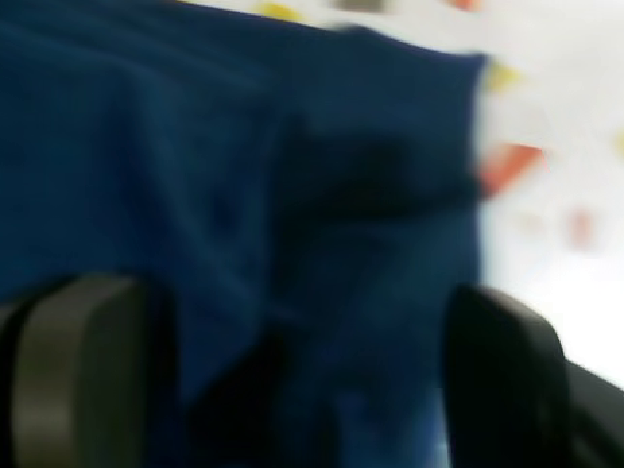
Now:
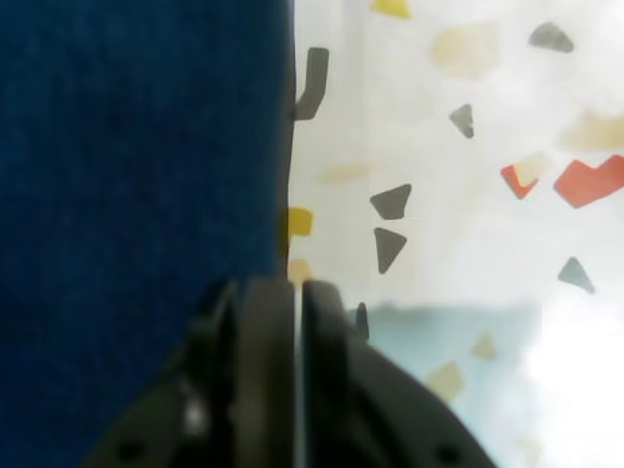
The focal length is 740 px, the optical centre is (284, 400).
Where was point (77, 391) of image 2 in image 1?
out of view
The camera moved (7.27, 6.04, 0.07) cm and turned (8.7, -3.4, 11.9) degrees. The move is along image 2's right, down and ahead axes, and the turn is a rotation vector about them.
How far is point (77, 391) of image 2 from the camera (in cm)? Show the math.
Match in image 1: out of view, so can't triangulate
Estimated depth ≈ 16.7 cm
